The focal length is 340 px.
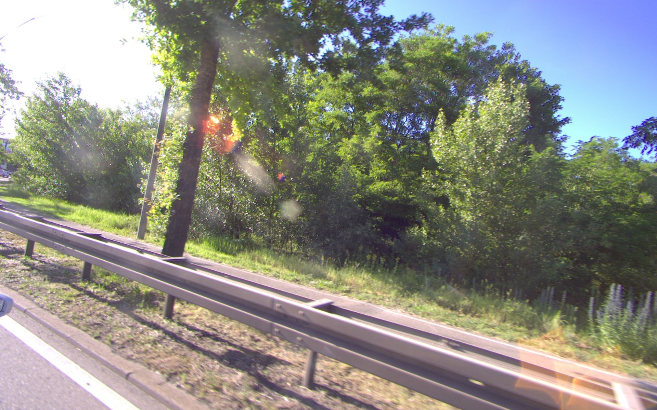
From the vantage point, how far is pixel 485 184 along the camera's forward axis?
9.46 m

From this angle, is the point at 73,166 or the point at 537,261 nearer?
the point at 537,261

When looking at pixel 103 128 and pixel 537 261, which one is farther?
pixel 103 128

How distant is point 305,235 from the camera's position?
1192 cm

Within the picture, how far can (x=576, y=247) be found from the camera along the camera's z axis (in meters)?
9.34

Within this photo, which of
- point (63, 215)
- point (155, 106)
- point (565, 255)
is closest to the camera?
point (565, 255)

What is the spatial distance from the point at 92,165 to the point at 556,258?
843 inches

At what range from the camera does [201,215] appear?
14.7 meters

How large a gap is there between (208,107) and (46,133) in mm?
22430

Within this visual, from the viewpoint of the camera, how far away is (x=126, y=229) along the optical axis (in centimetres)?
1312

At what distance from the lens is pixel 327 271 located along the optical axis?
30.8 feet

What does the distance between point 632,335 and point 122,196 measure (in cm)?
2494

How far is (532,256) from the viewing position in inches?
369

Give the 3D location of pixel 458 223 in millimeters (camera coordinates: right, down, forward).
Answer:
(3709, 270, 9732)

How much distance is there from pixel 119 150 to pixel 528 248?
66.2ft

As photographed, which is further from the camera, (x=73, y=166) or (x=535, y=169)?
(x=73, y=166)

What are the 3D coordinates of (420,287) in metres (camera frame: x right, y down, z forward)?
(2.33, 1.81, 8.68)

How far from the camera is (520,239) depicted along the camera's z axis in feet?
30.2

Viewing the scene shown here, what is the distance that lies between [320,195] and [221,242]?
11.6 ft

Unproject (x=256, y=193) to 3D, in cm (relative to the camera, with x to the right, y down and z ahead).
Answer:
(-248, -67, 1140)

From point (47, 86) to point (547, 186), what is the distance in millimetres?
26321

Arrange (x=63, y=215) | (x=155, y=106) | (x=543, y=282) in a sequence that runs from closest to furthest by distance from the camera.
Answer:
(x=543, y=282) < (x=155, y=106) < (x=63, y=215)

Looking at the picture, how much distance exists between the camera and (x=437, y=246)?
36.0 feet
